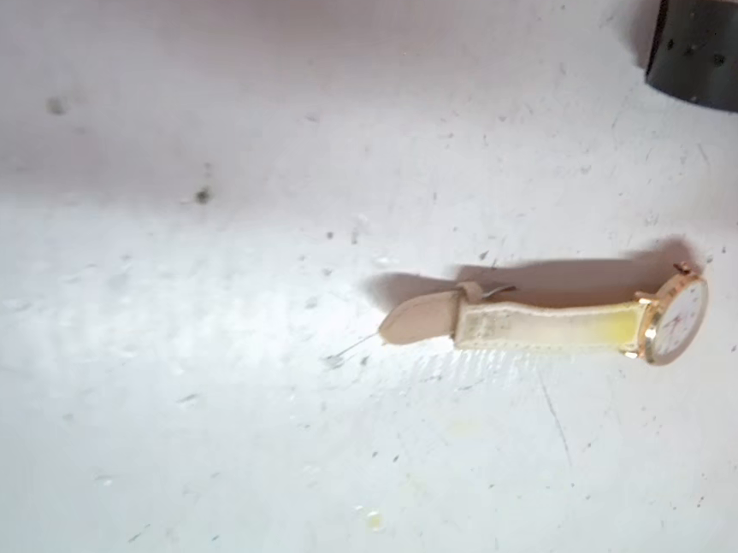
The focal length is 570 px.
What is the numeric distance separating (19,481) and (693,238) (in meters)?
0.207

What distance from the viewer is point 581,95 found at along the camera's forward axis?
0.490 ft

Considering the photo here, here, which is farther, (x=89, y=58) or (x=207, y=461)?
(x=207, y=461)

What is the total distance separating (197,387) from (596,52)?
5.28 inches

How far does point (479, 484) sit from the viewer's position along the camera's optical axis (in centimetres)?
19.9

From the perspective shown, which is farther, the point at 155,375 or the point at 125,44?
the point at 155,375

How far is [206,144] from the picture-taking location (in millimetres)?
137

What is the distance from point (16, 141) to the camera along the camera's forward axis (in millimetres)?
131

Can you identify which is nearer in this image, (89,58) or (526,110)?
(89,58)

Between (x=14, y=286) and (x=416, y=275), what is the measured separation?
94 millimetres

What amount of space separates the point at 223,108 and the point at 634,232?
12.2 cm

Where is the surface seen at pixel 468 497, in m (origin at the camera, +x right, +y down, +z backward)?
(0.037, 0.075, -0.201)

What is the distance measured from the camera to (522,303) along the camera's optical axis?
0.559 ft

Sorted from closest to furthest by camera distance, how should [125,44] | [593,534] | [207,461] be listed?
[125,44] → [207,461] → [593,534]

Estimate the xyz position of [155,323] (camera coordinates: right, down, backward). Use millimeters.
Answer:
(-51, 12, -152)

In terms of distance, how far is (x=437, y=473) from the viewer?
0.193 metres

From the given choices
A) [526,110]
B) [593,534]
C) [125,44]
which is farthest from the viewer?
[593,534]

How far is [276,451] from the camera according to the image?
6.89 inches

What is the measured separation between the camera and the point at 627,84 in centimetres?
15.1

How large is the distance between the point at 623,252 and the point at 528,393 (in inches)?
2.13

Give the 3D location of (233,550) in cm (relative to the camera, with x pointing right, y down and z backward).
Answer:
(-4.1, 8.2, -18.7)

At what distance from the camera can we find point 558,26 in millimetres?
142

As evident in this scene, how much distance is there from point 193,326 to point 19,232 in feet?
0.133
